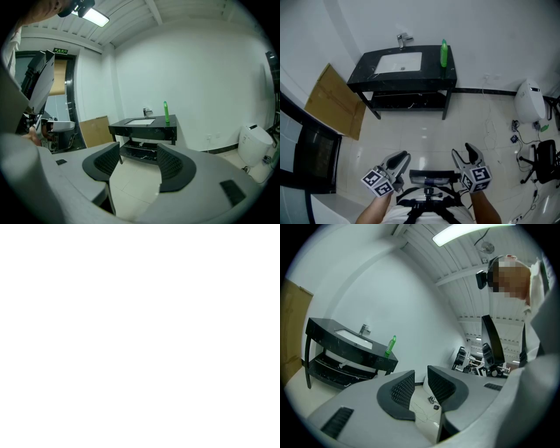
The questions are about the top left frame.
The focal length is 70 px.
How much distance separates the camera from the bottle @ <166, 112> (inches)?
27

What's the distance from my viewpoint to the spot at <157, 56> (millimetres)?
928

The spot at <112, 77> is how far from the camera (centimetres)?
126

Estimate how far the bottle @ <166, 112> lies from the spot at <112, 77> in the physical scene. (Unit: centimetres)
126

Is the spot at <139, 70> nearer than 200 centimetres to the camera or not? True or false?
true

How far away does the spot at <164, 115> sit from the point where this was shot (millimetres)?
1053

